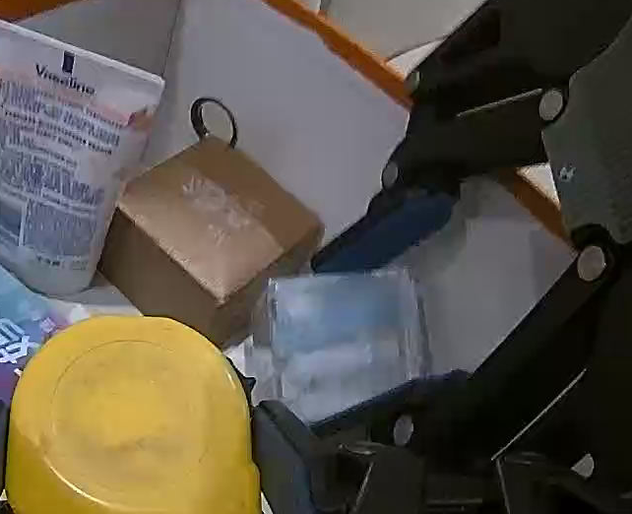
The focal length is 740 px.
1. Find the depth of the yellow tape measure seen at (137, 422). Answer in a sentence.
From where the picture was taken, the yellow tape measure seen at (137, 422) is about 12.6 cm away.
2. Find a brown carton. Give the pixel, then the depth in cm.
(206, 235), 24.5 cm
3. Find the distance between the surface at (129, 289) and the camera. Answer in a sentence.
From the lens, the surface at (129, 289) is about 26.4 cm away.
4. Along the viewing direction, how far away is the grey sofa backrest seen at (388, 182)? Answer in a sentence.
There isn't a grey sofa backrest in this view.
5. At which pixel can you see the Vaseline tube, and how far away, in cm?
(53, 157), 21.2 cm
